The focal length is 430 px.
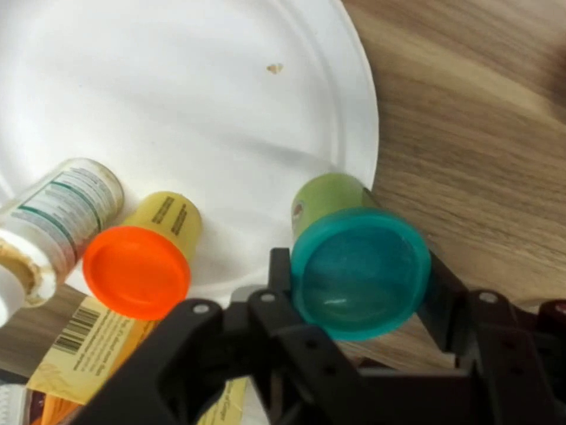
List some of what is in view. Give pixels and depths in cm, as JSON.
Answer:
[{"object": "white bottle", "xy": [70, 205], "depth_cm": 19.8}, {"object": "green tub", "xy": [328, 198], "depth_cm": 17.3}, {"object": "white plate", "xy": [159, 107], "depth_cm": 21.4}]

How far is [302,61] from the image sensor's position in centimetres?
19.6

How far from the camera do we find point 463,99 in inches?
7.94

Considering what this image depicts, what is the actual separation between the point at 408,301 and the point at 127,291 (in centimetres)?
13.1

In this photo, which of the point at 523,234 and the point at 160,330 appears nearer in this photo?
the point at 160,330

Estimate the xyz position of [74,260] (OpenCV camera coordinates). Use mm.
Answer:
(-94, 21, 194)

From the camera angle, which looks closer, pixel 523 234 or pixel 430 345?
pixel 523 234

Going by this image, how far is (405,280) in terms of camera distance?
6.13 inches

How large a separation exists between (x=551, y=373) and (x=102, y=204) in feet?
0.650

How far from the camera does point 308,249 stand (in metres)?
0.149

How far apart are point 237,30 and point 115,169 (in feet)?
0.330

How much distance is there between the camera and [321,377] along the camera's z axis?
85 mm

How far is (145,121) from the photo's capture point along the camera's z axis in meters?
0.218

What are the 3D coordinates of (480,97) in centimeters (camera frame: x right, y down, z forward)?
(9.0, -5.3, 20.1)

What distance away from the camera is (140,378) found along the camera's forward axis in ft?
0.297

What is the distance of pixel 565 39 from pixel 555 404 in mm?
168

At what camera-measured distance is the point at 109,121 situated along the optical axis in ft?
0.721
